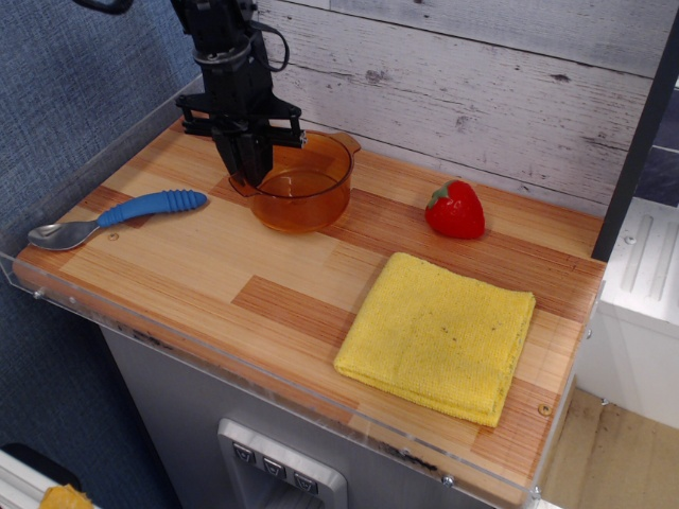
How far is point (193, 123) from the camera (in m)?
0.494
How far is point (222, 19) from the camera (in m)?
0.415
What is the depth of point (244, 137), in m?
0.470
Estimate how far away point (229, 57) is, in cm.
42.6
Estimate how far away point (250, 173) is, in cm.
49.5
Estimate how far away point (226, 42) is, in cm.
42.6
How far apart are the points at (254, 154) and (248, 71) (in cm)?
6.0
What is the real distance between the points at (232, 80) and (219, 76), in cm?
1.1
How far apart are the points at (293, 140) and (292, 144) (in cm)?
0.4
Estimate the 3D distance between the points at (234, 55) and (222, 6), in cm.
3.2
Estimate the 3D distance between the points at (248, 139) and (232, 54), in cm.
6.4
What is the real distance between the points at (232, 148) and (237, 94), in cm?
5.2
